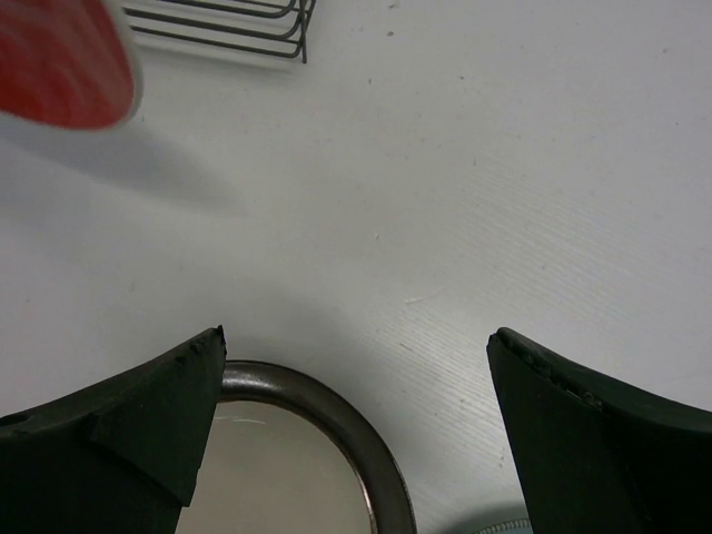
The distance from the surface at column 555, row 184 to the surface at column 513, row 38 is 5 inches.
The depth of the surface at column 213, row 317 is 12 inches.
Straight-line distance, the surface at column 695, row 50 to the surface at column 416, row 355: 13 inches.
The photo places the surface at column 555, row 184 at a depth of 12 inches.
Looking at the surface at column 208, row 374 and the surface at column 272, row 172, the camera sits closer to the surface at column 208, row 374.
Measured in 3D, the distance from the surface at column 213, row 317 to the surface at column 272, row 172 is 4 inches.
From the lens, the surface at column 416, row 355 is about 12 inches away.
The camera is separated from the surface at column 695, row 50 by 13 inches.
